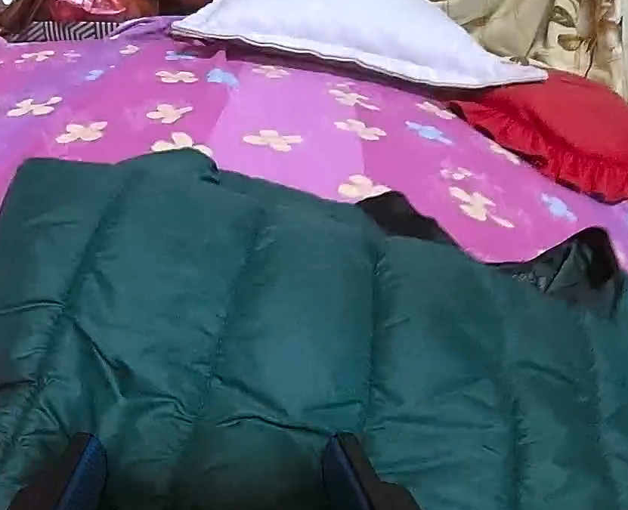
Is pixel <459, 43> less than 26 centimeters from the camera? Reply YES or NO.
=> NO
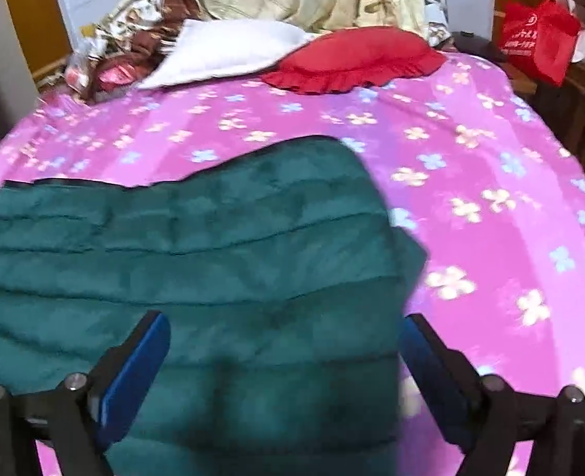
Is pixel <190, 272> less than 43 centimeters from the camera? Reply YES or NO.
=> YES
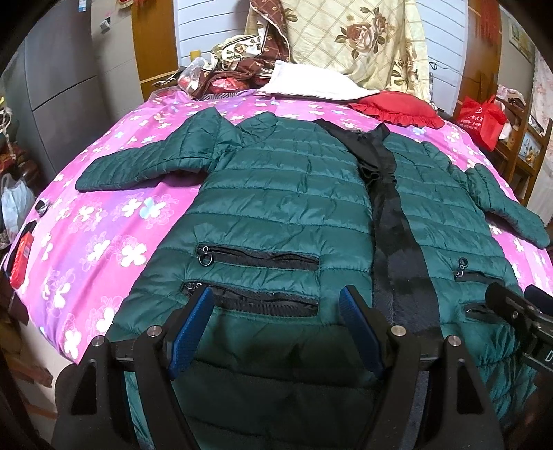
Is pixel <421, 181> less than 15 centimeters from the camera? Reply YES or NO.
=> NO
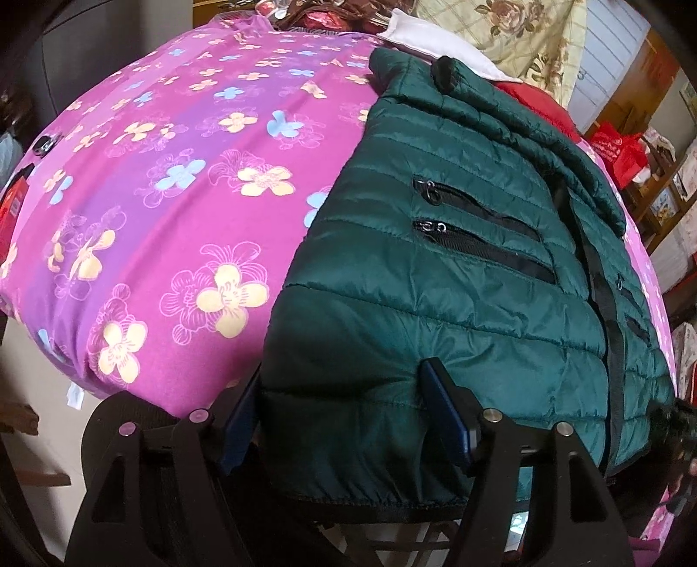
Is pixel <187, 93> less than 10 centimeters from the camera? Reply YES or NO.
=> NO
